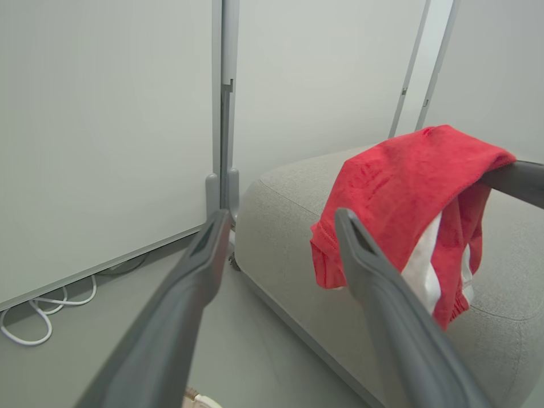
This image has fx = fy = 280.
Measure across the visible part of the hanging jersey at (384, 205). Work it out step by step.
Actual span ≈ 12.1 cm
Opposite edges: (332, 188), (482, 239)
Span in pixels = sqrt((482 - 332)^2 + (239 - 188)^2) = 158 px
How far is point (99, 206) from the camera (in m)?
0.616
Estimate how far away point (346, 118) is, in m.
1.193
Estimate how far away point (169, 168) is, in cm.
70.8
